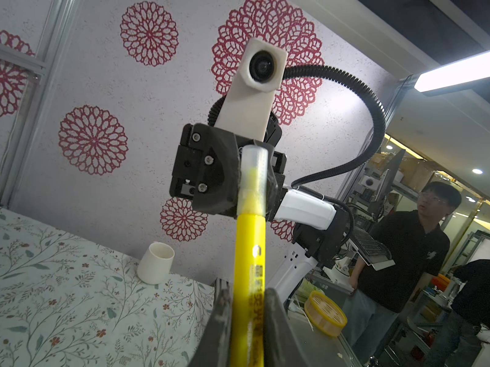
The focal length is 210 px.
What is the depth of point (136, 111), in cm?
66.7
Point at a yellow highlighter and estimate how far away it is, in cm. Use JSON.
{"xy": [246, 352], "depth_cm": 5.9}
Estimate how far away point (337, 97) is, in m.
0.742
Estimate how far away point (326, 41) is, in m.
0.709
